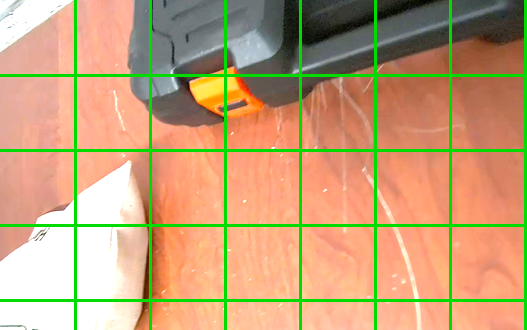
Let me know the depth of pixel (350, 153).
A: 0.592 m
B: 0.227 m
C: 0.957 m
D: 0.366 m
B
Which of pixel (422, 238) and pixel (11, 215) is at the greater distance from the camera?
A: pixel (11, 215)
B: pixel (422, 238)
A
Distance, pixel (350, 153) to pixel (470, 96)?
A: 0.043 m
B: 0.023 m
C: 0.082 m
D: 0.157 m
C
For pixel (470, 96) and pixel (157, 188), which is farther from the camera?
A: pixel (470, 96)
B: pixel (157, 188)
B
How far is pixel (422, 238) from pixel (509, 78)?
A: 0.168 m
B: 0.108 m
B
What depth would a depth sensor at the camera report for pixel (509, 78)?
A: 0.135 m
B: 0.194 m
B
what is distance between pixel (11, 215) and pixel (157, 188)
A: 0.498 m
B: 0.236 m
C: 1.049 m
B
